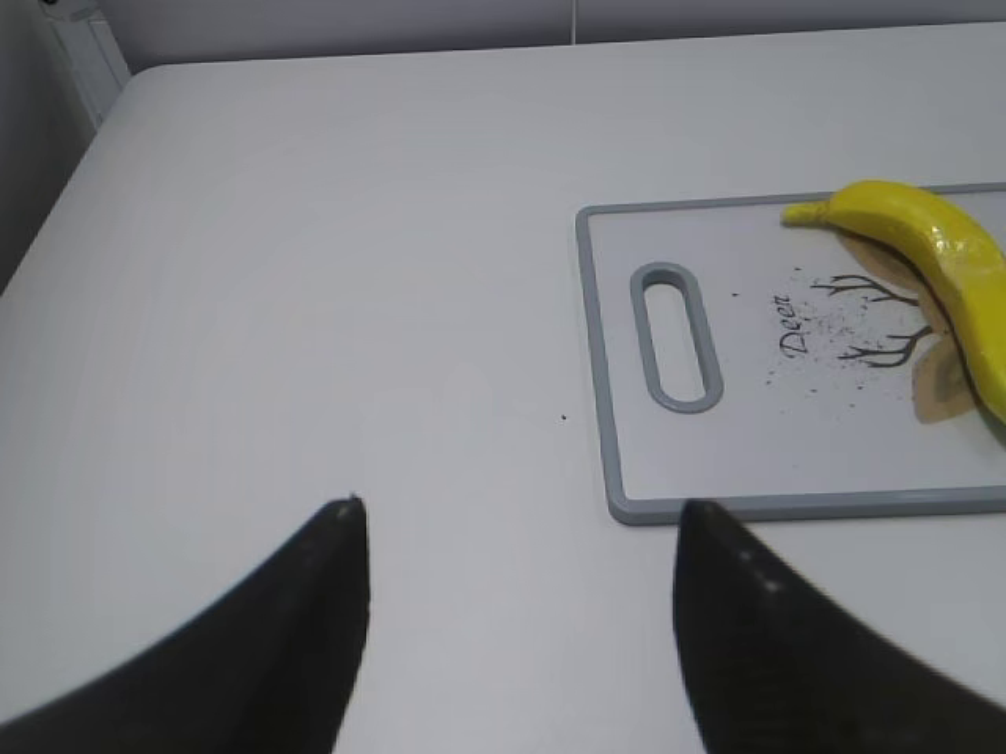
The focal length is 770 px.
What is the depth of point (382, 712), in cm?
31.7
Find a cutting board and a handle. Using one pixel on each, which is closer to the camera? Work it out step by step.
Cutting board: pixel (815, 417), depth: about 39.2 cm
Handle: pixel (662, 274), depth: about 46.3 cm
Comparison: 39.2 < 46.3
Closer: cutting board
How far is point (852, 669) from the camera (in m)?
0.08
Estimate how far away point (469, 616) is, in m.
0.34
